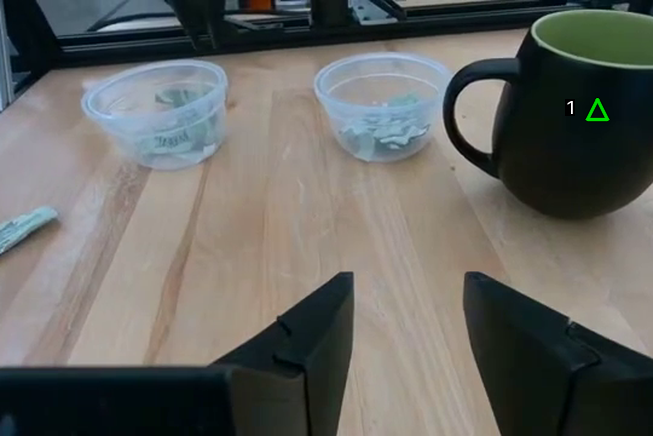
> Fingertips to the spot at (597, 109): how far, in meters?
0.147
